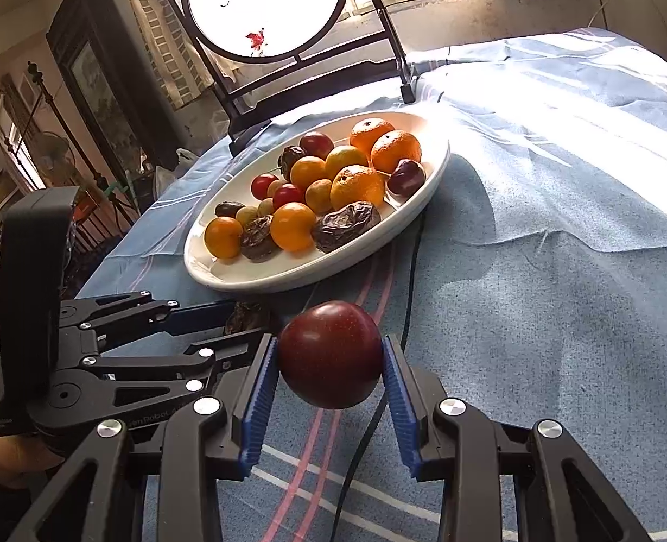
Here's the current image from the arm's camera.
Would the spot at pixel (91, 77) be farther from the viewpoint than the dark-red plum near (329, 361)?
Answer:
yes
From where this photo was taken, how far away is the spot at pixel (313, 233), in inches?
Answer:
Around 8.8 in.
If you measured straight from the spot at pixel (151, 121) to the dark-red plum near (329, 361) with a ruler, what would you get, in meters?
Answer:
Straight line: 1.803 m.
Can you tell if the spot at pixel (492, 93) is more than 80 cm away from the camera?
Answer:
no
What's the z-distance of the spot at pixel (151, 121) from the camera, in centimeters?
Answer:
About 142.1 cm.
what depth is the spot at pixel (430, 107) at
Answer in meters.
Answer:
The spot at pixel (430, 107) sits about 0.372 m away.
